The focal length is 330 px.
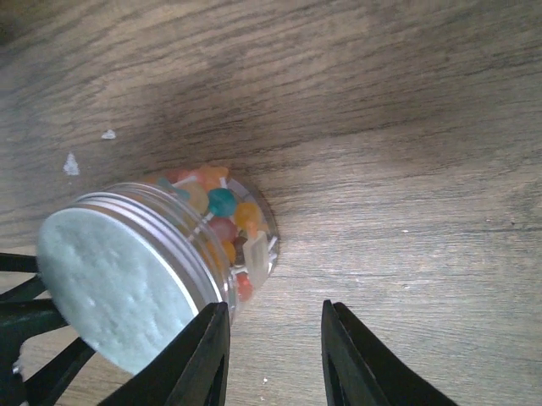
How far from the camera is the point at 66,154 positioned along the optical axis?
21.4 centimetres

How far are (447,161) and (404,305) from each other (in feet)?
0.234

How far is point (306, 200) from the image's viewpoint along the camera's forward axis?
0.162m

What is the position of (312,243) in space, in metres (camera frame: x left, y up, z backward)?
(-0.022, -0.020, -0.168)

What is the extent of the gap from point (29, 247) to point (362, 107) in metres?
0.268

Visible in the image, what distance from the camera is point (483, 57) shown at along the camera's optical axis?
0.121 metres

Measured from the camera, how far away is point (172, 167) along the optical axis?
18.6 cm

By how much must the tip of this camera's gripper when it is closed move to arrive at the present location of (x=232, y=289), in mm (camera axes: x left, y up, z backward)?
(16, 0, -36)

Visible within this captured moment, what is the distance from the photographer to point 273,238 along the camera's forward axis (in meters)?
0.169

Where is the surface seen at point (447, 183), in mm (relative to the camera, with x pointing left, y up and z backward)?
(-75, 8, -137)

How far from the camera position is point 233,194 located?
157 mm

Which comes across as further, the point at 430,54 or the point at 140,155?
the point at 140,155

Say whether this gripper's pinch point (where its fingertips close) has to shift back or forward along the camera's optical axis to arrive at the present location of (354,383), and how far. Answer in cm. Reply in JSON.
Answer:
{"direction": "back", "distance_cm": 3.0}

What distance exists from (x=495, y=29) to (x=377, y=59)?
0.041 metres

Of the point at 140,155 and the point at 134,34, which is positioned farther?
the point at 140,155

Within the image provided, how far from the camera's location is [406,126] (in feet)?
0.450

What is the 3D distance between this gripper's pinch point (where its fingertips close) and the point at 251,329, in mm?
112

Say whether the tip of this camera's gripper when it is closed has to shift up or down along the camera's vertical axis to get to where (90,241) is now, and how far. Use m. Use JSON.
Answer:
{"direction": "up", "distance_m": 0.020}

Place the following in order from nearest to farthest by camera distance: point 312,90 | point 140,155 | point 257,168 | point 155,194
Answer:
point 155,194 < point 312,90 < point 257,168 < point 140,155

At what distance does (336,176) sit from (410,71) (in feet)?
0.172

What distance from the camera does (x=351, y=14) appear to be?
0.436ft

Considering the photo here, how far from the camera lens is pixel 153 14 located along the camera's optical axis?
0.539 feet

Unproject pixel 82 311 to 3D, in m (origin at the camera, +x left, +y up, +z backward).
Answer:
(0.080, -0.047, -0.140)

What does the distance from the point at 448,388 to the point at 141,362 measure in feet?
0.483

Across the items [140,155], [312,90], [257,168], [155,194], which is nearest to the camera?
[155,194]

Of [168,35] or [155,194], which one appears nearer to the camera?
[155,194]

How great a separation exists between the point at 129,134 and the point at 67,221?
83 mm
